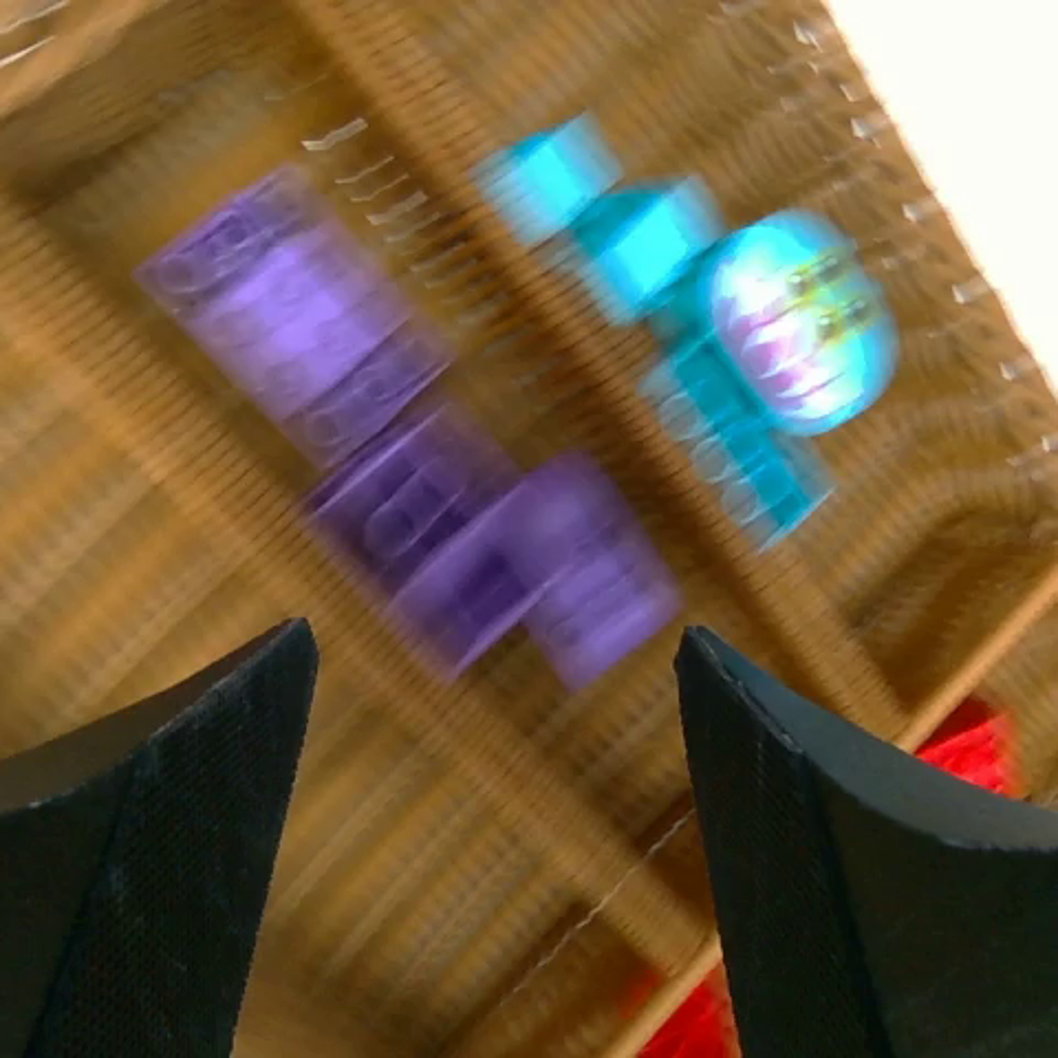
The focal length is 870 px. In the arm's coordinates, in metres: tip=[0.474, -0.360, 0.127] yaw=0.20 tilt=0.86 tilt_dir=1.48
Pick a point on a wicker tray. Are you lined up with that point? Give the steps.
Wicker tray: at (67, 519)
Spot straight below the gripper: (429, 596)
Gap right in the image ≈ -0.082 m
Gap up in the image ≈ 0.017 m
Image right, in the arm's axes = (cos(yaw), sin(yaw)) = (cos(0.20), sin(0.20)) = (0.980, 0.199)
Image up, in the arm's axes = (-sin(yaw), cos(yaw)) = (-0.199, 0.980)
Move = gap right × image right + gap up × image up = -0.082 × (0.980, 0.199) + 0.017 × (-0.199, 0.980) = (-0.084, 0.000) m
Target = tip + move = (0.474, -0.360) + (-0.084, 0.000) = (0.390, -0.360) m
Distance to move = √((-0.084)² + 0.000²) = 0.084 m
Lined up (within 0.02 m)? 0.084 ≥ 0.02, so no
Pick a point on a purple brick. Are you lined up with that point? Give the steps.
Purple brick: at (609, 596)
Spot straight below the gripper: (429, 596)
Gap right in the image ≈ 0.056 m
Gap up in the image ≈ -0.006 m
Image right, in the arm's axes = (cos(yaw), sin(yaw)) = (cos(0.20), sin(0.20)) = (0.980, 0.199)
Image up, in the arm's axes = (-sin(yaw), cos(yaw)) = (-0.199, 0.980)
Move = gap right × image right + gap up × image up = 0.056 × (0.980, 0.199) + (-0.006) × (-0.199, 0.980) = (0.056, 0.005) m
Target = tip + move = (0.474, -0.360) + (0.056, 0.005) = (0.530, -0.355) m
Distance to move = √(0.056² + 0.005²) = 0.056 m
Lined up (within 0.02 m)? 0.056 ≥ 0.02, so no
